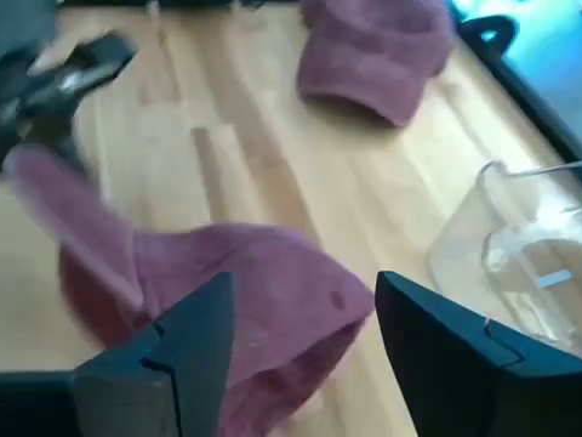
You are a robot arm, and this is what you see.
The depth of point [23, 44] is 19 cm.
The depth of point [530, 171] is 45 cm.
The depth of point [571, 239] is 40 cm.
The depth of point [306, 103] is 45 cm.
The depth of point [50, 234] is 31 cm.
